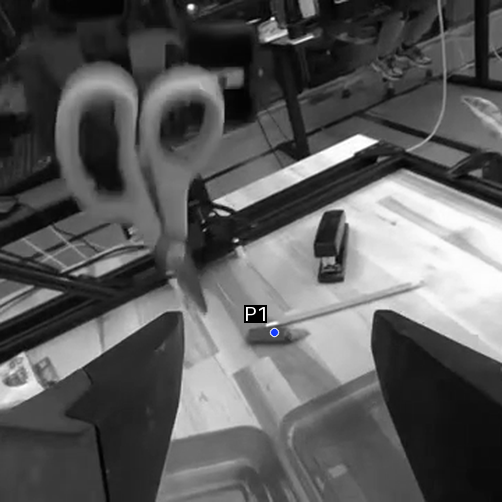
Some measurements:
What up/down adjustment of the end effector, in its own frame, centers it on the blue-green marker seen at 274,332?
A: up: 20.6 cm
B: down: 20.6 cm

B

